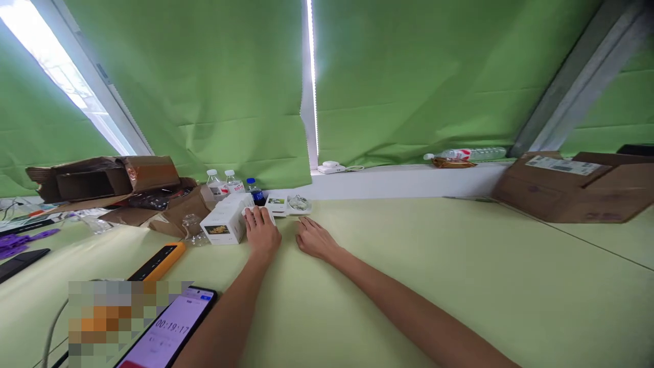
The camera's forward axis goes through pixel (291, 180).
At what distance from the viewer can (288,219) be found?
54.3cm

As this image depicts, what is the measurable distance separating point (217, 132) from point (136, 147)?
45.7cm

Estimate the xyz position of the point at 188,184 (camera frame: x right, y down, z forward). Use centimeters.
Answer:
(-34.5, 1.8, 53.7)

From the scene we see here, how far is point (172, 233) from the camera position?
51.4cm

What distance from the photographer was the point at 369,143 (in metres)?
0.601

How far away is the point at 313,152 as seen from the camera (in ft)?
2.024

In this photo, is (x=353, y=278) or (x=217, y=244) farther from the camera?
(x=217, y=244)

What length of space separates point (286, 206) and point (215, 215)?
24.7cm

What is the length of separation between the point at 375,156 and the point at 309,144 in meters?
0.269

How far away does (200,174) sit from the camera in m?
0.748

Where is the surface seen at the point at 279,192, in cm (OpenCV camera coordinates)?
(-4.6, 6.2, 65.7)

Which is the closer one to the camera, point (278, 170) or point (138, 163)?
point (138, 163)

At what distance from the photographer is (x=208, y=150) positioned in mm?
604

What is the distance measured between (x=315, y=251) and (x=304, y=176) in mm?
334

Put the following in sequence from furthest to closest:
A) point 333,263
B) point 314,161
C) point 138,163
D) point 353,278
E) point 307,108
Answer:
point 314,161
point 307,108
point 138,163
point 333,263
point 353,278

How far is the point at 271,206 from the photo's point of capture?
1.887 feet

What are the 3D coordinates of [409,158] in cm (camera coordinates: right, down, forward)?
(46.1, -11.2, 62.0)

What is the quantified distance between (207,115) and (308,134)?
35.4 centimetres

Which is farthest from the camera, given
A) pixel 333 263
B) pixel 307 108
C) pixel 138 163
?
pixel 307 108

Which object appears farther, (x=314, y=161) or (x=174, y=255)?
(x=314, y=161)

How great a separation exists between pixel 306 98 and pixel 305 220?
507 mm

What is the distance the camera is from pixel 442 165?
52.5 cm

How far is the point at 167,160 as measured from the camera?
19.72 inches
